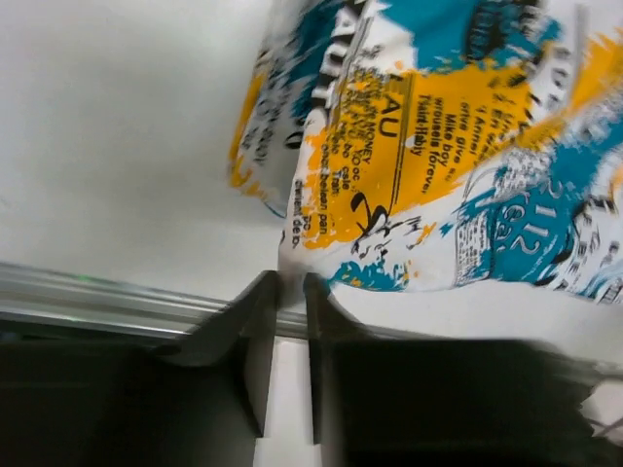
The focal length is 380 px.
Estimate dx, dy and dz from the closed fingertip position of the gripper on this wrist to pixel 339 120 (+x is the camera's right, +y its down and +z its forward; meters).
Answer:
(0.019, -0.064, 0.006)

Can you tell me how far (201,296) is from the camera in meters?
0.293

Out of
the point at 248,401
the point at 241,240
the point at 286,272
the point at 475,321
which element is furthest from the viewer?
the point at 475,321

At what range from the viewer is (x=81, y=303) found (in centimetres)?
27.1

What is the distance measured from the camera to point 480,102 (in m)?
0.170

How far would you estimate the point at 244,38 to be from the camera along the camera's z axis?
19.7 centimetres

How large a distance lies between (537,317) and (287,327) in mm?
283

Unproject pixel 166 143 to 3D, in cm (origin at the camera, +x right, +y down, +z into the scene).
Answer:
(-8.0, -5.4, 22.0)

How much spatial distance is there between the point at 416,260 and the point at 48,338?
26.0 cm

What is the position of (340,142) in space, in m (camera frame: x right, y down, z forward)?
(0.014, -0.039, 0.156)

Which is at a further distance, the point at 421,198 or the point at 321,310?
the point at 421,198

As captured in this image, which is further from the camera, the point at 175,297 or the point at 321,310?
the point at 175,297

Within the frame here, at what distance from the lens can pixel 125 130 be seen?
0.210m

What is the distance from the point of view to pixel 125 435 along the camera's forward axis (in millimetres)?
35

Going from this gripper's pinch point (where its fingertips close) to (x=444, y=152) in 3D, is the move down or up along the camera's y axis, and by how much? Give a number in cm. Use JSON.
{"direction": "up", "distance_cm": 5.4}

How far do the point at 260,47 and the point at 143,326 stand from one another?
0.218m

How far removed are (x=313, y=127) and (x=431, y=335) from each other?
312 mm

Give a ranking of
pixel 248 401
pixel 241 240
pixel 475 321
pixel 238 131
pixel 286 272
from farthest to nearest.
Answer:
pixel 475 321
pixel 241 240
pixel 238 131
pixel 286 272
pixel 248 401

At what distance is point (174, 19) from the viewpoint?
185mm

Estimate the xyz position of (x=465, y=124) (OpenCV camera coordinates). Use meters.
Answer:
(0.070, -0.050, 0.169)

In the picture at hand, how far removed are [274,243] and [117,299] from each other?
4.70 inches

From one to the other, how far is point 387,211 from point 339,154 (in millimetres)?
33

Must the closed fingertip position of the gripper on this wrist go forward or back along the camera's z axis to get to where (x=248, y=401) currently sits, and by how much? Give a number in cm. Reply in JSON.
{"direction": "back", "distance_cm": 6.7}

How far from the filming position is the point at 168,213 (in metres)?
0.246

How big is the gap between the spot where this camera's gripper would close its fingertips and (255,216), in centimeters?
12.1

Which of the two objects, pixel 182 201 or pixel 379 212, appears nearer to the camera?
pixel 379 212

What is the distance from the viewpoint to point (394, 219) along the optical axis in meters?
0.169
